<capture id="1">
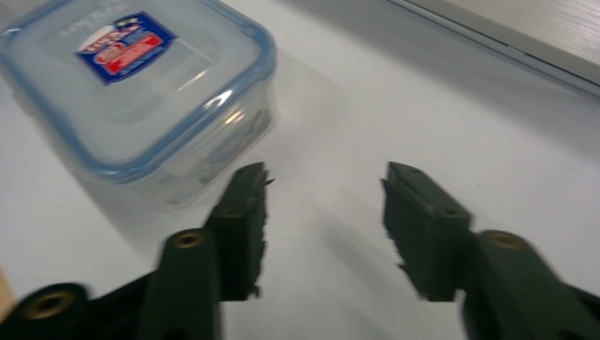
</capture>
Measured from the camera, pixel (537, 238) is 13.3 centimeters away.
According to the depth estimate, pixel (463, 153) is 15.4 centimeters from the camera.
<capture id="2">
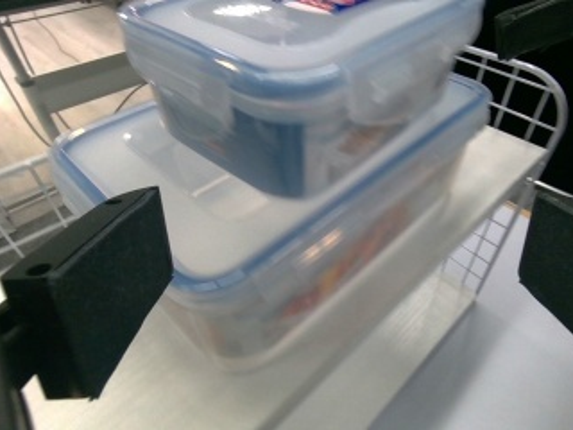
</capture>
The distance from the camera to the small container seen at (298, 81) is 11.3 centimeters.
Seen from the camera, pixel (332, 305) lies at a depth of 18.4 centimeters.
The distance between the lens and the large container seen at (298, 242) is 13.4 centimeters.
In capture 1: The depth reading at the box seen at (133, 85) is 13.2 centimeters.
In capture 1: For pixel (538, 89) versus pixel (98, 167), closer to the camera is pixel (98, 167).
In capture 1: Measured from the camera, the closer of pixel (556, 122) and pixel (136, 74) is pixel (136, 74).
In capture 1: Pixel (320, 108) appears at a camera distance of 17.5 centimeters.
